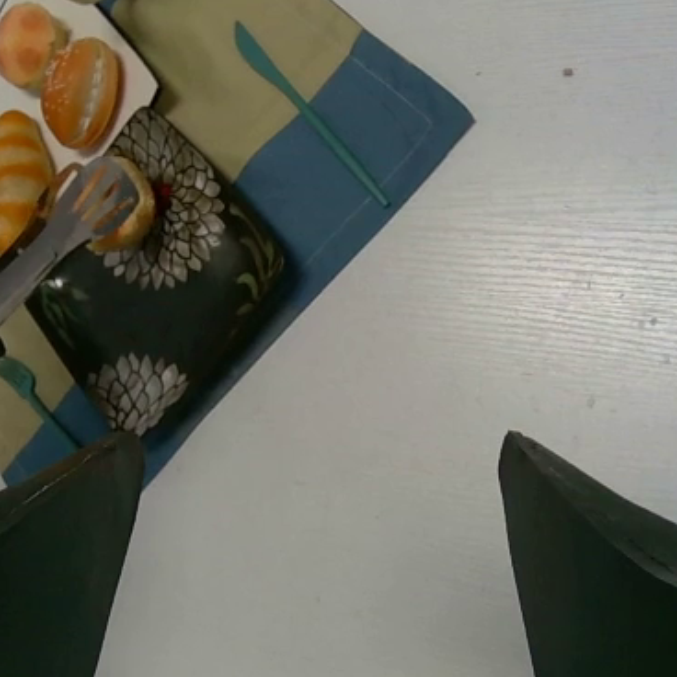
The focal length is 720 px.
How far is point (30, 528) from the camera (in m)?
0.095
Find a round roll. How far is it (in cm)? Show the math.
Position in the image: (81, 85)
Edges: (67, 145), (94, 40)
Size in the image = √((94 − 67)² + (145 − 40)²) = 108 px
Actual size ≈ 8.1 cm
Depth = focal length × actual size / size in the image = 720 × 8.1 / 108 = 54.0 cm
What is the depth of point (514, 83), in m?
0.437
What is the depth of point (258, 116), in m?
0.515
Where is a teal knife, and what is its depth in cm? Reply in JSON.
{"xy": [258, 57], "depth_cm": 51.5}
